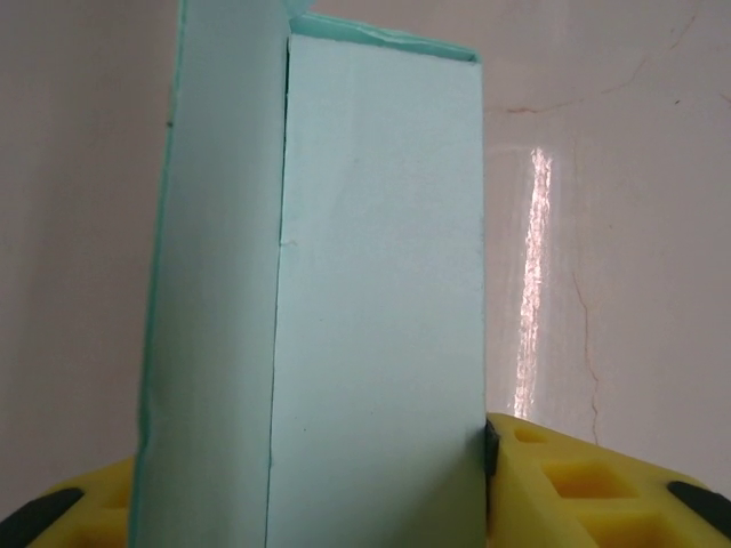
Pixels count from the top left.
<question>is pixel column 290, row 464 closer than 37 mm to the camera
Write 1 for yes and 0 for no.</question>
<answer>0</answer>
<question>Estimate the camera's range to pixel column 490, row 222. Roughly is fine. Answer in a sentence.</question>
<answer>The distance between the lens and pixel column 490, row 222 is 197 mm.</answer>
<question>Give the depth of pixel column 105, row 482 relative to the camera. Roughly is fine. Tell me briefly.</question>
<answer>The depth of pixel column 105, row 482 is 66 mm.</answer>
